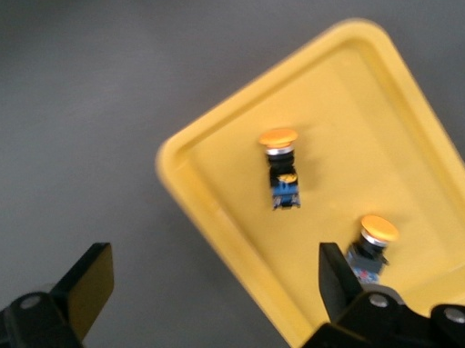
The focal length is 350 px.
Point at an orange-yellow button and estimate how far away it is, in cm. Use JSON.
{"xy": [376, 225], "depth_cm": 39.4}
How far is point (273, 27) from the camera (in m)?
0.369
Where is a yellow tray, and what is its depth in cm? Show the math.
Location: (376, 153)
Edge pixels: (237, 278), (448, 137)
Apparent span = √((448 - 237)² + (278 - 137)²) = 254 px
True span ≈ 27.5 cm
Distance = focal length × true span / apparent span = 350 × 27.5 / 254 = 37.9 cm
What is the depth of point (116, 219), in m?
0.441
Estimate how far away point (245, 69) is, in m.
0.382
